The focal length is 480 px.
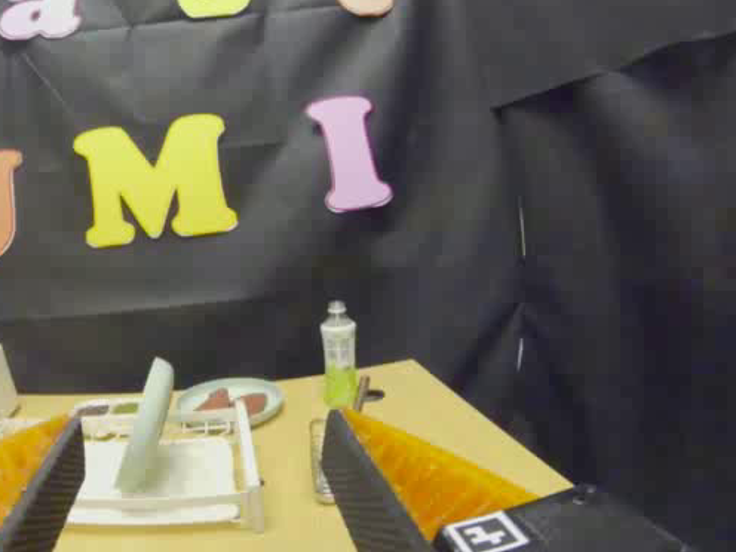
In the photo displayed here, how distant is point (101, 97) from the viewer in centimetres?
88.4

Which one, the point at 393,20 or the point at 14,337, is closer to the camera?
the point at 14,337

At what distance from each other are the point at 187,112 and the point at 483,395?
112.4 cm

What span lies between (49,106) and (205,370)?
2.639 ft

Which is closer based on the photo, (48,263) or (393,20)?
(48,263)

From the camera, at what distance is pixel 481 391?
1.264 metres

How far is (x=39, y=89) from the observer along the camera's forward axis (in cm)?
82.4

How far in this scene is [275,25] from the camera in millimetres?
1008

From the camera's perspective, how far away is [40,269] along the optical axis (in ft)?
2.904

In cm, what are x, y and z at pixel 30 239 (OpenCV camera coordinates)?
(-74.0, -8.2, 86.8)

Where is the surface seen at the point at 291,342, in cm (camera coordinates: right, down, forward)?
(-17.2, 17.7, 109.9)

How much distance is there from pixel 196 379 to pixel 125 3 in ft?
3.515

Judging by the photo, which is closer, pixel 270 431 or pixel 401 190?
pixel 270 431

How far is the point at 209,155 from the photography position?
0.993m

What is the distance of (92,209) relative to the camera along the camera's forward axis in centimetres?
91.0

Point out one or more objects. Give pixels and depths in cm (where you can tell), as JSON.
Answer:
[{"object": "white dish rack", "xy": [193, 481], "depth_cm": 55.5}, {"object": "small wire basket", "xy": [316, 460]}, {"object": "clear bottle", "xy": [340, 356]}]

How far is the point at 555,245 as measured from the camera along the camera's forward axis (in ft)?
3.597

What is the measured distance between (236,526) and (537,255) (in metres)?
0.972
